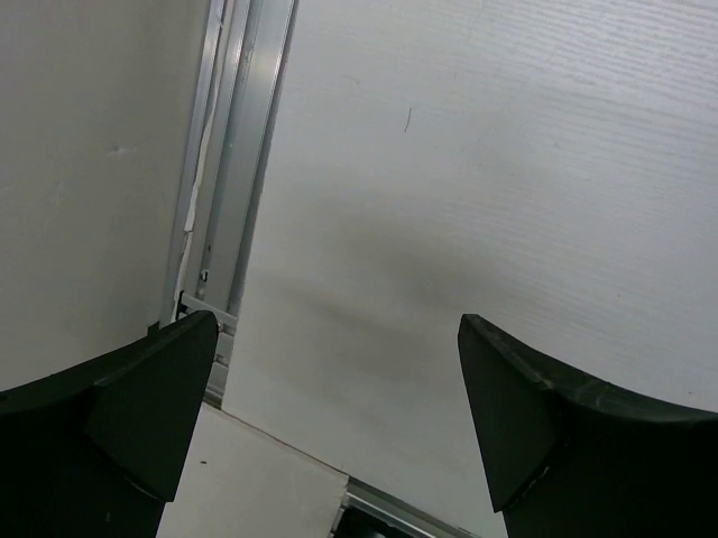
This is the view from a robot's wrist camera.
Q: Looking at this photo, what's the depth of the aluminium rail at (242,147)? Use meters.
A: About 0.310 m
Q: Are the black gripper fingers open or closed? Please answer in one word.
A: Open
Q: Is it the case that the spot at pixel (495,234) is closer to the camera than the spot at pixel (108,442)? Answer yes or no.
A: No
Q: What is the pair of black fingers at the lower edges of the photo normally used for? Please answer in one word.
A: Gripping
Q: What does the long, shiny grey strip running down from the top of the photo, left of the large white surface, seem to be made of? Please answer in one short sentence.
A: It seems to be made of metal.
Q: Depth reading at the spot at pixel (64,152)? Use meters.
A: About 0.262 m
